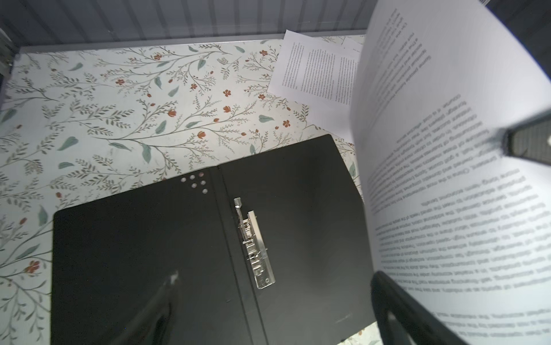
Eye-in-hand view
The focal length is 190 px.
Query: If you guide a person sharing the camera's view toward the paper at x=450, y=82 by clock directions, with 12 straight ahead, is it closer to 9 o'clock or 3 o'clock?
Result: 3 o'clock.
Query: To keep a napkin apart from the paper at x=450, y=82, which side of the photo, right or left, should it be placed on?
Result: Left.
